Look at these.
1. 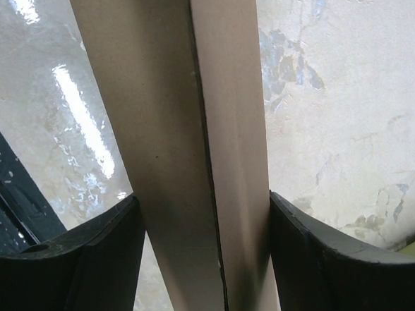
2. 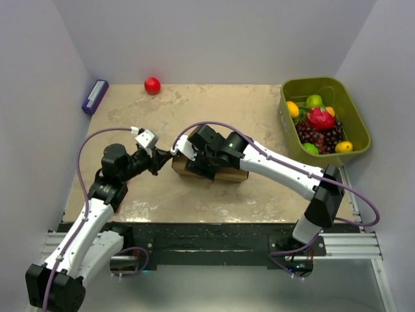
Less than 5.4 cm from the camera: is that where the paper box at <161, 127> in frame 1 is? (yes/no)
No
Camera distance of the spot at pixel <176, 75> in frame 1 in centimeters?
About 8.6 cm.
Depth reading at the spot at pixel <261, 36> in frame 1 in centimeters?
The camera is 29.0 cm from the spot at pixel <261, 36> in frame 1.
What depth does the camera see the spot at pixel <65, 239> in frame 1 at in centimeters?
It's 8.0 cm away.
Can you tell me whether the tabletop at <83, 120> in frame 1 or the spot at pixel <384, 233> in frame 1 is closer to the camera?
The tabletop at <83, 120> in frame 1 sits closer.
